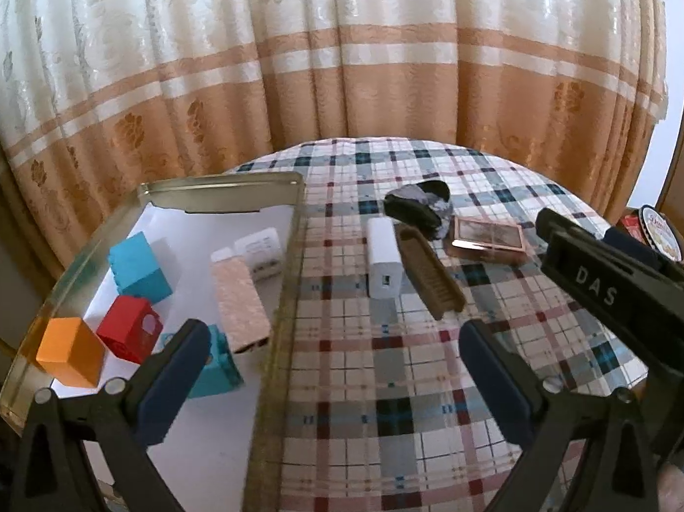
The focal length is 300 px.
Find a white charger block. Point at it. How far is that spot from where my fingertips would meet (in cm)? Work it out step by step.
Where the fingertips would meet: pixel (332, 314), depth: about 13.1 cm
White charger block: pixel (384, 262), depth: about 20.1 cm
Forward = object depth - fingertip depth = 20.1 - 13.1 = 7.0 cm
Right of the fingertips: about 3.5 cm
Down from the fingertips: about -1.8 cm
Total distance = sqrt(forward^2 + right^2 + down^2) = sqrt(7.0^2 + 3.5^2 + (-1.8)^2) = 8.0 cm
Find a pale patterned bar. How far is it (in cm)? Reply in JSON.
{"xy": [239, 306], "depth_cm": 16.3}
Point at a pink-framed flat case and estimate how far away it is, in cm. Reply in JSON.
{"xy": [485, 240], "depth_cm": 23.8}
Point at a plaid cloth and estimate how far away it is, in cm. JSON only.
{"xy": [391, 372], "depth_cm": 17.6}
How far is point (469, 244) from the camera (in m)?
0.24
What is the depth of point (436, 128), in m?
0.45
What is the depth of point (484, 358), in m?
0.08
